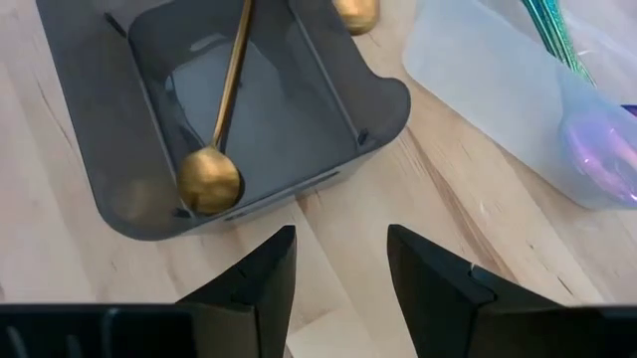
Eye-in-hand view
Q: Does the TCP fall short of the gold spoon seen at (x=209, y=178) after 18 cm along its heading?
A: no
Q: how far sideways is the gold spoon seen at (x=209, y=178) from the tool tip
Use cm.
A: About 7.4 cm left, I think.
